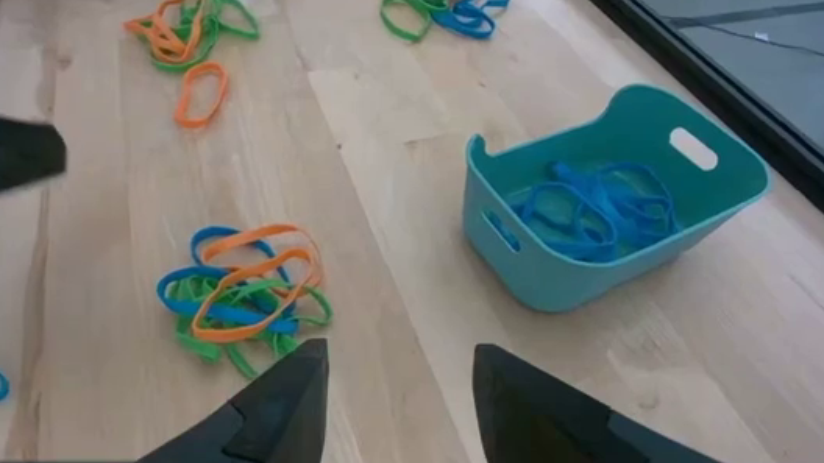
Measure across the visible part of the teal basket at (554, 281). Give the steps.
True size: about 15.9 cm
Opposite edges: (474, 247), (717, 125)
Size in the image = sqrt((717 - 474)^2 + (247 - 125)^2) = 272 px
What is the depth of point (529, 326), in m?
0.276
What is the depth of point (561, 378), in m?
0.260
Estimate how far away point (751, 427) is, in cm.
24.9
